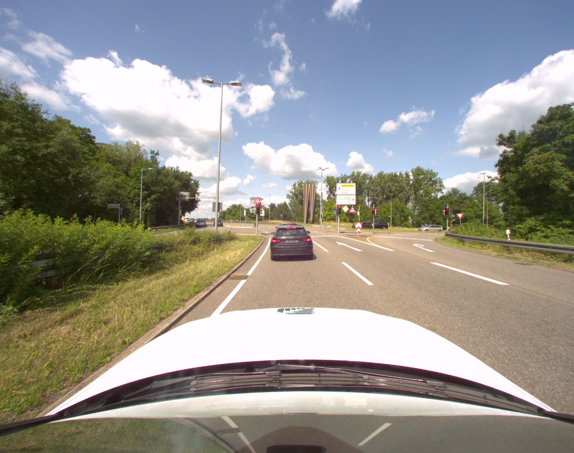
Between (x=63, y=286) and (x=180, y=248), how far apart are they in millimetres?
3890

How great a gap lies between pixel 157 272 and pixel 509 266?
11320 millimetres

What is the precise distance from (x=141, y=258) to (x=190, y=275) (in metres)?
1.28

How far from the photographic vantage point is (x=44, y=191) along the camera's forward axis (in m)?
18.1

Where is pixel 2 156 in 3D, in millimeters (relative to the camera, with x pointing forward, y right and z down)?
(13736, -16767, -4110)

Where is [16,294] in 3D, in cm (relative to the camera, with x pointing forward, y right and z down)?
(332, -382, 94)

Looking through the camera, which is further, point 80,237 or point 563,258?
point 563,258

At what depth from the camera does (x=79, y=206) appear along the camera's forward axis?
25.2 m

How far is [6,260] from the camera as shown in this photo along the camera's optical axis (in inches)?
125

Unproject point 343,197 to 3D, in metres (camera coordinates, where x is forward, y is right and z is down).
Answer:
(26.34, 6.62, -3.33)

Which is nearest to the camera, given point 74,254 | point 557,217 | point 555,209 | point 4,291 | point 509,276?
point 4,291

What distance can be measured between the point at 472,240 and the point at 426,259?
6.85 m

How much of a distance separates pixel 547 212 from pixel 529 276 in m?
19.9

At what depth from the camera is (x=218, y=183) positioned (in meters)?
14.1

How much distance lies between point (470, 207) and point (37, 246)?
3827 inches

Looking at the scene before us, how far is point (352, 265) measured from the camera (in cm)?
780

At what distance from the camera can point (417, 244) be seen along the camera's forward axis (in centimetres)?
1547

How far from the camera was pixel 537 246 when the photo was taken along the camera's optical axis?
29.5 ft

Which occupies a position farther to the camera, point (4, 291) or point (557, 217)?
point (557, 217)

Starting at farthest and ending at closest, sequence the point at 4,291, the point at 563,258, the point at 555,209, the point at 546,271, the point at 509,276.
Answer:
the point at 555,209, the point at 563,258, the point at 546,271, the point at 509,276, the point at 4,291

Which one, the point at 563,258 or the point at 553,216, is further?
the point at 553,216

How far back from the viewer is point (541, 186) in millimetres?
18776

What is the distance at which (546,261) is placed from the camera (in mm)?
8299
